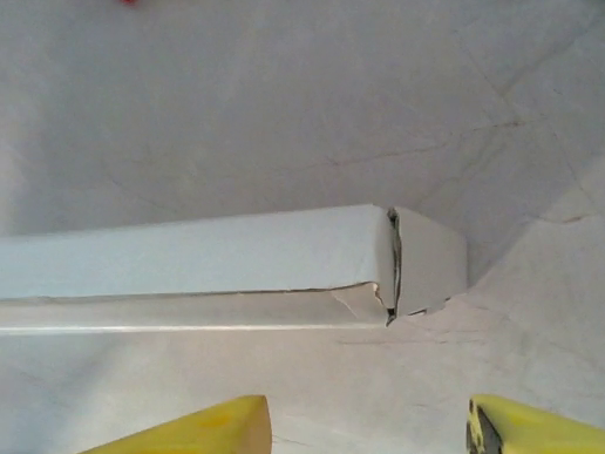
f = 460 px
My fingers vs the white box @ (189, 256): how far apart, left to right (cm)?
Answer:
Around 4.6 cm left.
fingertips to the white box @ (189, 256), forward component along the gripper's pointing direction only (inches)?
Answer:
1.5 in.
